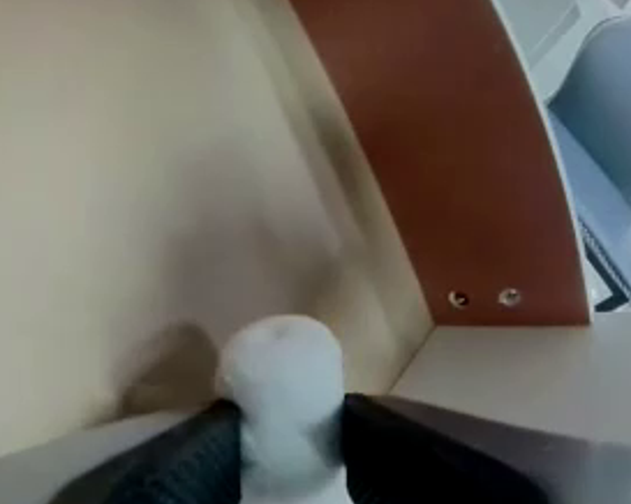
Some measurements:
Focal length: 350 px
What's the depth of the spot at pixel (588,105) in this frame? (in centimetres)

69.8 cm

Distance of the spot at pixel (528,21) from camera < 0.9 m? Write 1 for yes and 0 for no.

1

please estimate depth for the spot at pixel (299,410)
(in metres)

0.103 m

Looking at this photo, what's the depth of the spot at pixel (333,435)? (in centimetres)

10.9 cm

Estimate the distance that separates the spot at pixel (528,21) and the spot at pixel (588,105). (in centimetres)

37.5 cm

